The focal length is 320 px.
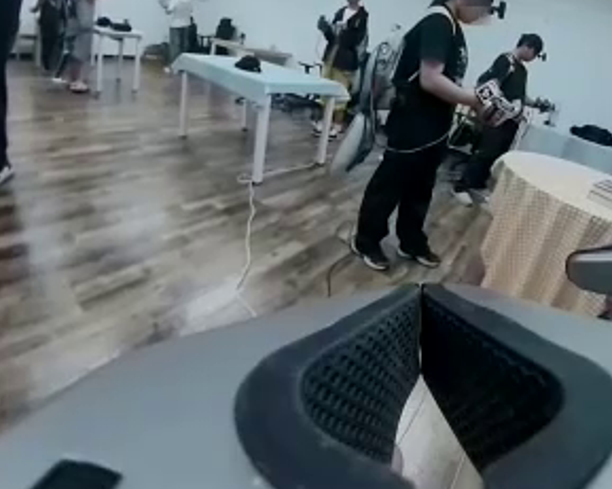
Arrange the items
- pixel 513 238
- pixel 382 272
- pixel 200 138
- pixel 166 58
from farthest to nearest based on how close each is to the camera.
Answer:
pixel 166 58, pixel 200 138, pixel 382 272, pixel 513 238

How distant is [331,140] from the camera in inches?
141.50

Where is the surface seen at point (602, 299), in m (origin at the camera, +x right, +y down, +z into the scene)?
(1.015, 0.294, 0.886)

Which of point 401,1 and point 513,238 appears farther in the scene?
point 401,1

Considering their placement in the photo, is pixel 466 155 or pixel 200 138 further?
pixel 466 155

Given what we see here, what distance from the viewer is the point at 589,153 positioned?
2.352m

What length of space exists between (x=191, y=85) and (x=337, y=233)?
169.64 inches

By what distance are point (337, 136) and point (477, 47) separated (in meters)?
2.130

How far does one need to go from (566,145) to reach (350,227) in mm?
2578

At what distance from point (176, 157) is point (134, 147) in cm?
40.3

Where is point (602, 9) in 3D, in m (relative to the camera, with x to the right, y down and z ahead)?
(3.175, -2.409, 1.824)

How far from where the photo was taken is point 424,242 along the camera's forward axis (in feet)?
5.885

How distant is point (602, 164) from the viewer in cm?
228.2

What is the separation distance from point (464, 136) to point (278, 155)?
217.4cm

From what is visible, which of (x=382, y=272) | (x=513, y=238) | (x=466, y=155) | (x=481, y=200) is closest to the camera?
(x=513, y=238)

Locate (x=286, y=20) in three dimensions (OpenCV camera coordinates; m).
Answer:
(-0.572, -3.771, 4.792)

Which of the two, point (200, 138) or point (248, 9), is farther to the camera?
point (248, 9)

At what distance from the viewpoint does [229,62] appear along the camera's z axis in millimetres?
2512

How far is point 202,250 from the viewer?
5.705ft

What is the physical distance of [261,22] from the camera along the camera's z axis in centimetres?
518.8

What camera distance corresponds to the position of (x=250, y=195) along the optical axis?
2.281 metres

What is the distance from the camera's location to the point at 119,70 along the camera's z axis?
4875 millimetres

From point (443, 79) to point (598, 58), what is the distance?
10.038 feet
